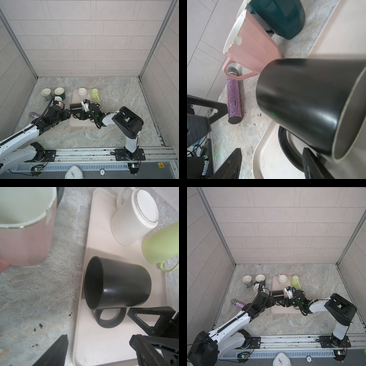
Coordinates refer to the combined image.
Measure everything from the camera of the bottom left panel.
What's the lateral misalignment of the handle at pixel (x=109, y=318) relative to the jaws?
Looks like 1.9 centimetres right.
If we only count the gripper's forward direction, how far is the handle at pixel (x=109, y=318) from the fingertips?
9.7 centimetres more.
